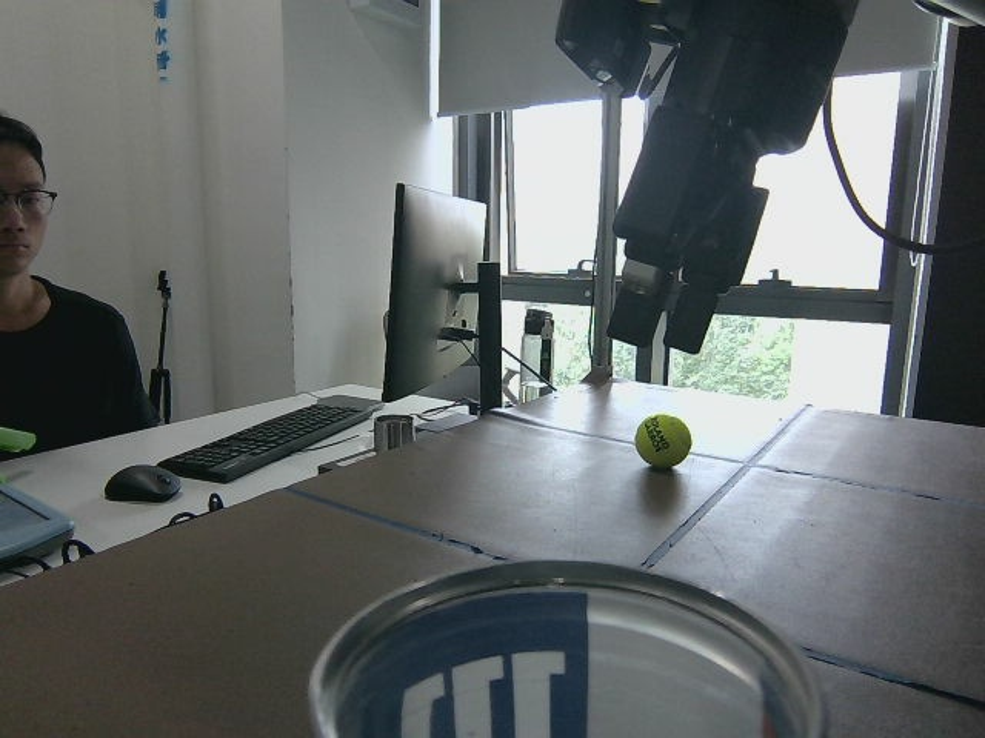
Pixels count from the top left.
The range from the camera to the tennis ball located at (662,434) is thirty-four inches.
